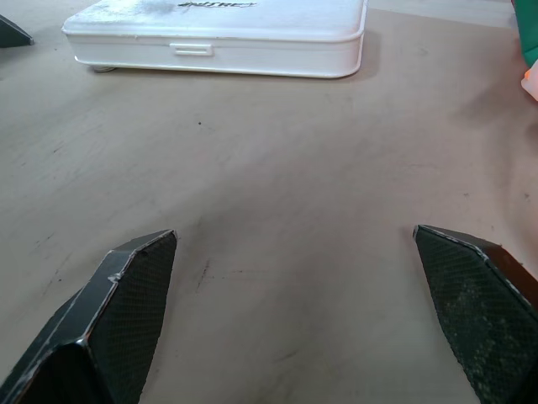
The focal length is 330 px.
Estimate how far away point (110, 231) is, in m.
0.12
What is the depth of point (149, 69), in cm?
21.7
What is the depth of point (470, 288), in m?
0.07
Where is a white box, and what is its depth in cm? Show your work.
Location: (220, 34)
Opposite edges: (67, 39), (363, 39)
Span in pixels = 363 - 67 = 296 px
True span ≈ 17.4 cm
Distance = focal length * true span / span in pixels = 330 * 17.4 / 296 = 19.4 cm
